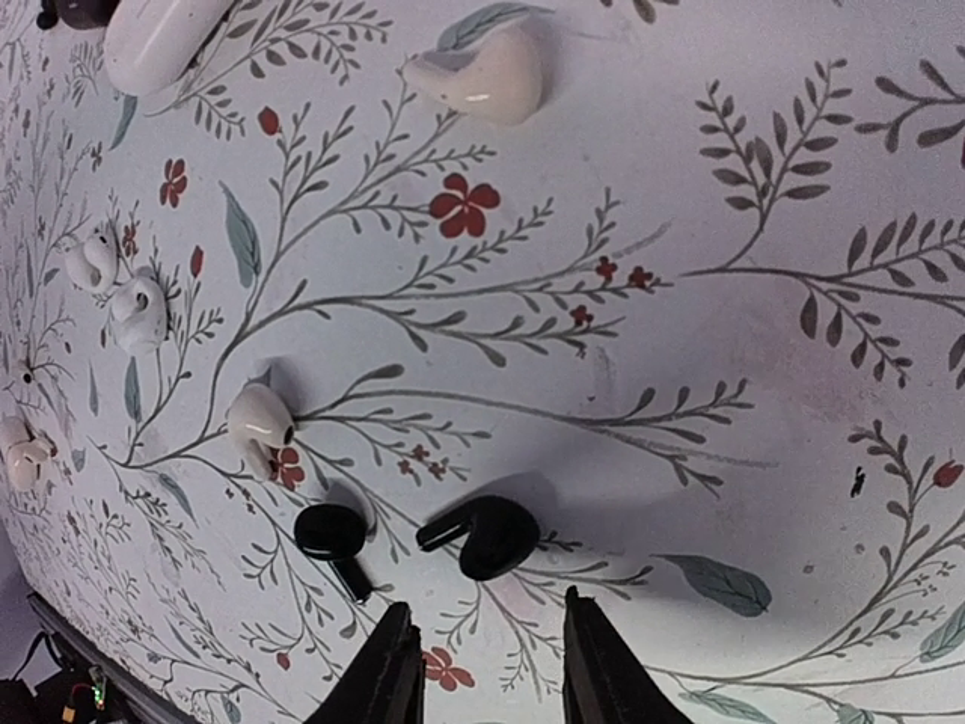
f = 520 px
Suppose the image is rotated 180 degrees. Which of the tiny black earbud @ [329, 531] or the white earbud @ [260, 418] would end up nearer the top edge?
(a) the tiny black earbud
(b) the white earbud

a

To drag a selection box from the center of the tiny black earbud @ [329, 531] to the center of the white earbud @ [260, 418] in top-origin pixel coordinates, would the y displacement be positive or negative?
(a) positive
(b) negative

b

